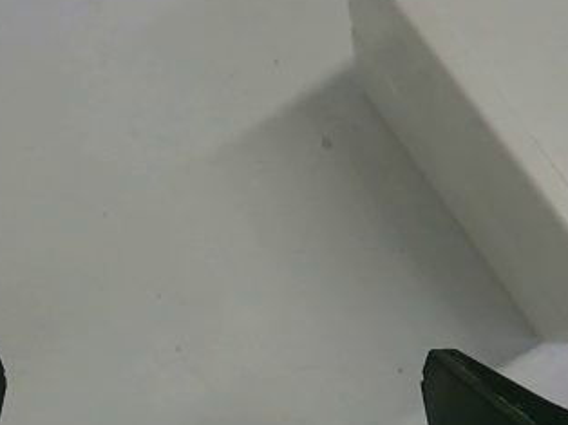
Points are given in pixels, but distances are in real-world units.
<question>Can you measure the spot at pixel column 382, row 178 to the spot at pixel column 29, row 424? Round it.</question>
<answer>10 inches</answer>
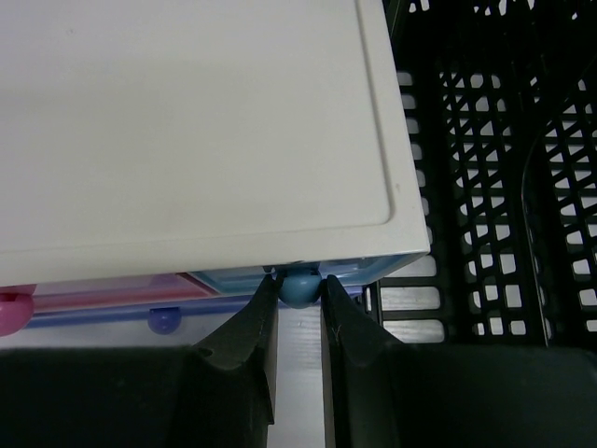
<question>Can you measure the spot at pixel column 304, row 319 to the spot at pixel column 21, row 64? Round it.</question>
<answer>8 inches</answer>
